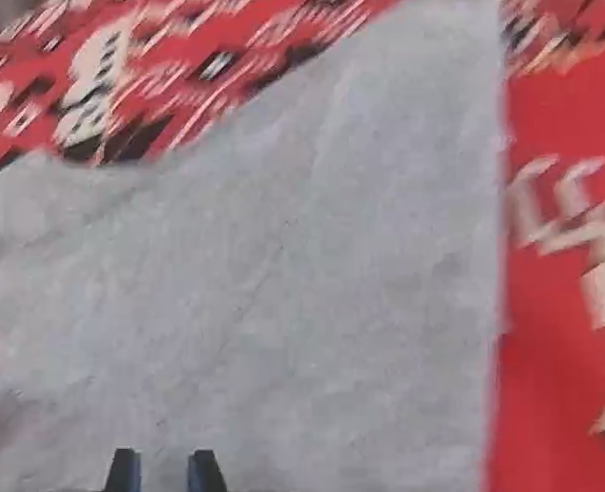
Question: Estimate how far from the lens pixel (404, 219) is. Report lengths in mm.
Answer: about 192 millimetres

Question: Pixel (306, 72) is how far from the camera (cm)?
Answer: about 25.2 centimetres

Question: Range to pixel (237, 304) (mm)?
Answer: about 199 millimetres

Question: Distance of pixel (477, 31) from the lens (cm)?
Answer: about 21.9 centimetres

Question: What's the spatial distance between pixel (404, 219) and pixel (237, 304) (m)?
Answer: about 0.057 metres

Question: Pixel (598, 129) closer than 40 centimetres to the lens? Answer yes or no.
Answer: yes

